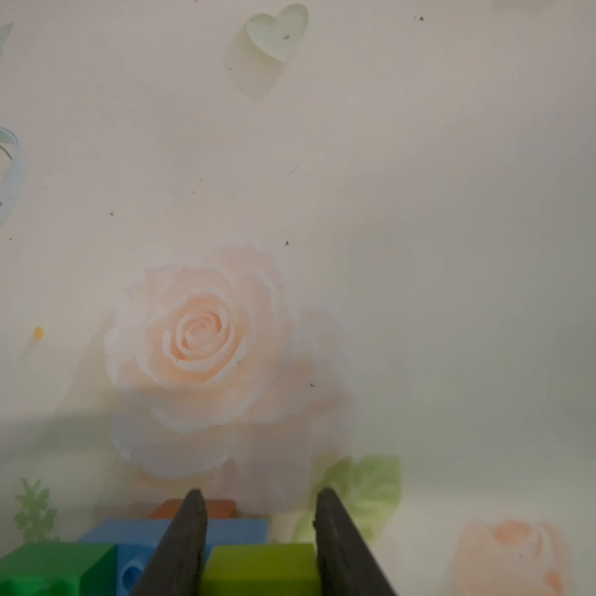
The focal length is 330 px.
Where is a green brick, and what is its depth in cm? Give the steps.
Pixel: (247, 569)
Edge pixels: (204, 569), (317, 569)
Size in pixels = 317 - 204 = 113 px
True size: about 2.6 cm
Depth = focal length * true size / size in pixels = 330 * 2.6 / 113 = 7.6 cm
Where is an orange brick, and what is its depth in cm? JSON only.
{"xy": [220, 507], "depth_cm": 14.1}
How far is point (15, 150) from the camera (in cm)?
19.7
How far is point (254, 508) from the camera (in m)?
0.142
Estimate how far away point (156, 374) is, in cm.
15.9
